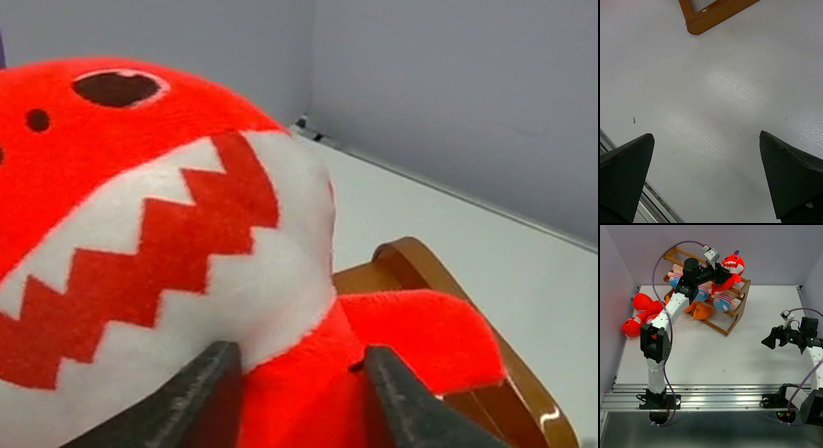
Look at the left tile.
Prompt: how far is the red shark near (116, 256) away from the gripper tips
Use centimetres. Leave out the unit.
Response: 5

